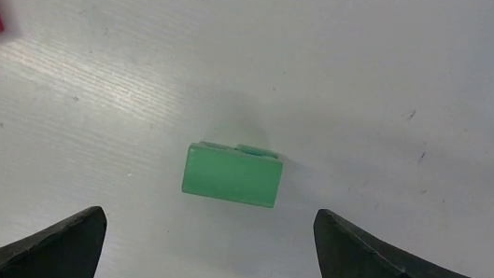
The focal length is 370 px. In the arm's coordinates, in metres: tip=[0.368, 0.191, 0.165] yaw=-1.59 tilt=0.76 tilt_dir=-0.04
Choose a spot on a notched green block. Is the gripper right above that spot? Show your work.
Notched green block: at (244, 173)
Spot straight below the gripper: (211, 187)
Error right in the image ≈ 0.020 m
Error up in the image ≈ 0.008 m
Image right, in the arm's axes = (cos(yaw), sin(yaw)) = (cos(-1.59), sin(-1.59)) = (-0.019, -1.000)
Image up, in the arm's axes = (-sin(yaw), cos(yaw)) = (1.000, -0.019)
Move = error right × image right + error up × image up = 0.020 × (-0.019, -1.000) + 0.008 × (1.000, -0.019) = (0.008, -0.020) m
New position = tip + move = (0.368, 0.191) + (0.008, -0.020) = (0.376, 0.171) m
Length of the move = √(0.008² + (-0.020)²) = 0.022 m
Lined up (within 0.02 m)? 0.022 ≥ 0.02, so no
